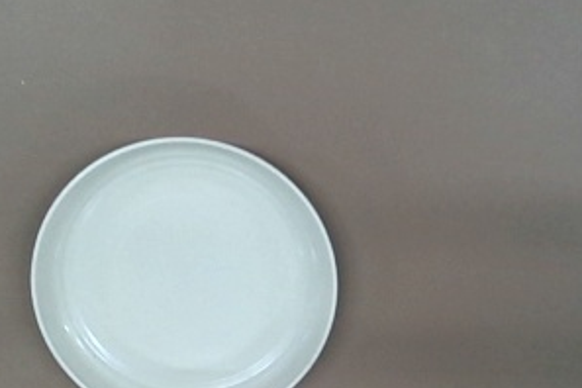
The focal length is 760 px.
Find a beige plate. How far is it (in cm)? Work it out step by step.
Location: (187, 283)
Opposite edges: (30, 283), (338, 283)
Apparent span = 338 - 30 = 308 px
True span ~ 20.1 cm
Depth = focal length * true span / apparent span = 760 * 20.1 / 308 = 49.6 cm
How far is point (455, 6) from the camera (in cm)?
46.9
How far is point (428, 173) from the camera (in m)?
0.50
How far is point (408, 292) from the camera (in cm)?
52.5
